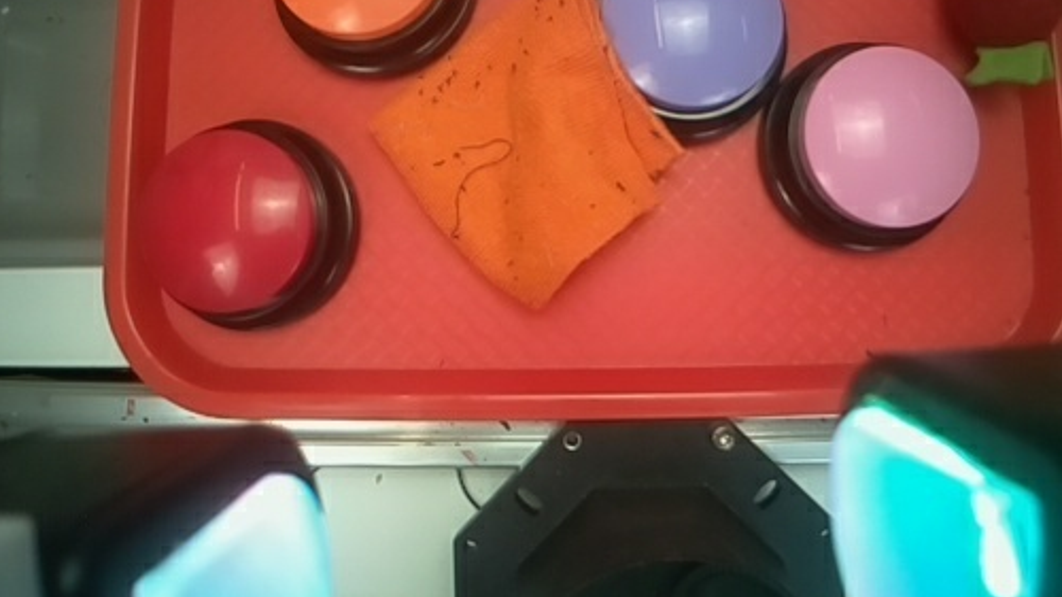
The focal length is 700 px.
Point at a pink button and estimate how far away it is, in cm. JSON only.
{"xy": [891, 126], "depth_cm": 26.6}
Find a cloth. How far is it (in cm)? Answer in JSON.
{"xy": [523, 141], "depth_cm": 26.8}
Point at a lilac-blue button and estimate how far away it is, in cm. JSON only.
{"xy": [693, 15], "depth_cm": 27.2}
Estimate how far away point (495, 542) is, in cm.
26.8
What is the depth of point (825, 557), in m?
0.261
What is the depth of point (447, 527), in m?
0.291
